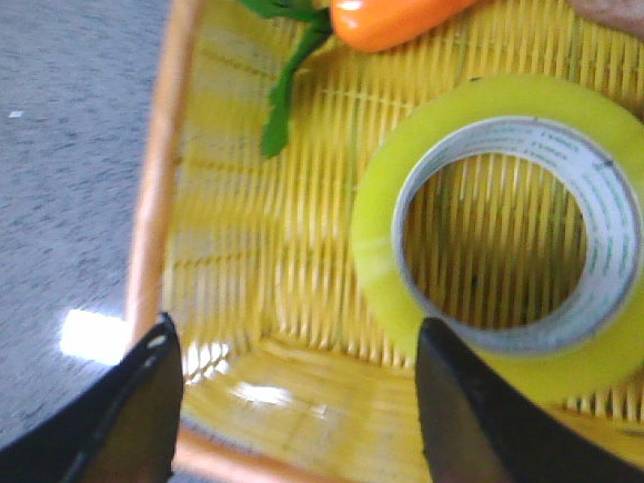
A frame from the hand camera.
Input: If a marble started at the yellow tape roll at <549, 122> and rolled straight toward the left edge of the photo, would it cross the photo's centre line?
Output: yes
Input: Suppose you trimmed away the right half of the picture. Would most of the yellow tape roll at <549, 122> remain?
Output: no
